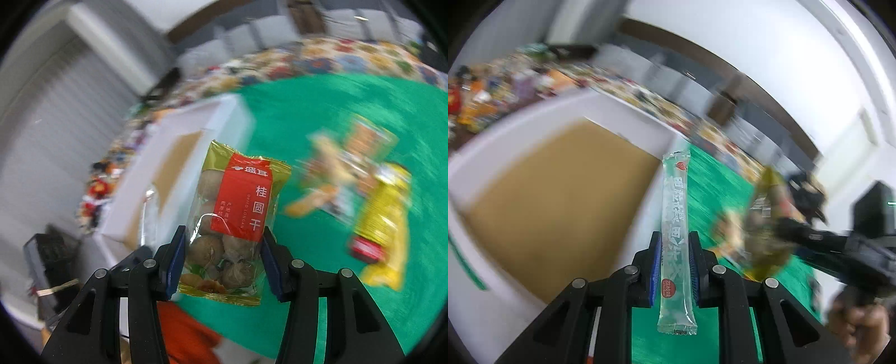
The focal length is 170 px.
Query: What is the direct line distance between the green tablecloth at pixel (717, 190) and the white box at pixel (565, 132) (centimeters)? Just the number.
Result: 48.9
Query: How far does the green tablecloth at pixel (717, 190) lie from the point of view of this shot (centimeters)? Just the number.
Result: 56.2
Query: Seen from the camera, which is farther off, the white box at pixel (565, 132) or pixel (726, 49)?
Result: pixel (726, 49)
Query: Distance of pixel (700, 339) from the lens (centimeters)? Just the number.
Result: 22.3
